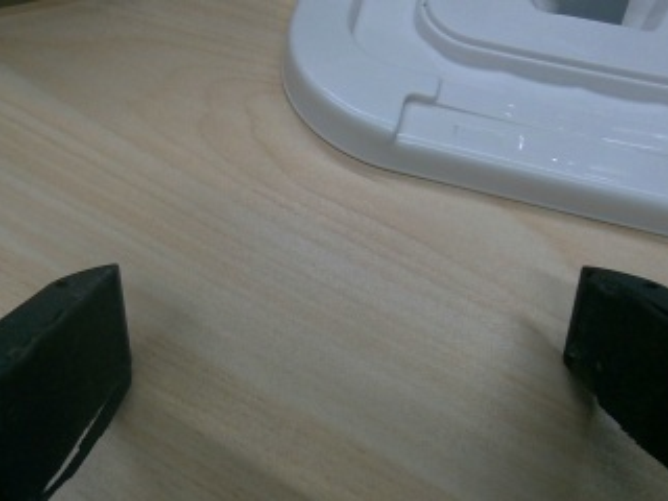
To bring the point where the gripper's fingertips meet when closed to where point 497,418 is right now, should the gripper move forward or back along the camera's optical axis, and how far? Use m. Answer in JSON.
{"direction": "back", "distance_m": 0.019}

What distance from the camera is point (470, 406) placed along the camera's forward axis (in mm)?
95

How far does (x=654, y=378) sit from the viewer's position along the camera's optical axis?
0.070 metres

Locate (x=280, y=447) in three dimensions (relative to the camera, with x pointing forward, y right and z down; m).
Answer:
(0.089, -0.011, 0.039)

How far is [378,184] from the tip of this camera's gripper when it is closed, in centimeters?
2.6

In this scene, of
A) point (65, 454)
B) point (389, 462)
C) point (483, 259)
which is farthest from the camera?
point (483, 259)

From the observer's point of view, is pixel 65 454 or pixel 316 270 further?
pixel 316 270

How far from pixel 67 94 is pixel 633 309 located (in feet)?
0.485

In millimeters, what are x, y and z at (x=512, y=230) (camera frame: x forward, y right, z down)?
(115, 44, -5)

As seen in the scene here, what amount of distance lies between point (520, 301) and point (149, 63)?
0.409 feet

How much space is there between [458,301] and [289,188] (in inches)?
1.97

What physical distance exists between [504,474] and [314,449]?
0.037 m

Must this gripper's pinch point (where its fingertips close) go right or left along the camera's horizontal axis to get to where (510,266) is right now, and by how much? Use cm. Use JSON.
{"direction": "right", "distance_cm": 4.0}

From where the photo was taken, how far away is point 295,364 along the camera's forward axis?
97 mm

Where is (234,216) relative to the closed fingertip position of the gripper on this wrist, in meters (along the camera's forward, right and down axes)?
(0.000, -0.027, -0.015)

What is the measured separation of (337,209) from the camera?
4.53 inches

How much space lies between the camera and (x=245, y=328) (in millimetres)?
100

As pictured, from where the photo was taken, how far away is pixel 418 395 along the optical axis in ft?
0.313

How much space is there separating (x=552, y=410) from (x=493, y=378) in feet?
0.041

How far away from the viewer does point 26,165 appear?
117 millimetres

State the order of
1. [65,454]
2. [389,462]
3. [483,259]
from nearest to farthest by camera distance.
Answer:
[65,454] < [389,462] < [483,259]

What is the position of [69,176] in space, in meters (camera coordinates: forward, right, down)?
(0.116, -0.070, -0.020)

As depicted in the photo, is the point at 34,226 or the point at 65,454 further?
the point at 34,226

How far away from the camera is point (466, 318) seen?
0.103 meters

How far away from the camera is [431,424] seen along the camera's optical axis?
93 mm

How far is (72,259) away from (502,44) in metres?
0.126

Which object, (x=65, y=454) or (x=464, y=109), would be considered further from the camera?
(x=464, y=109)
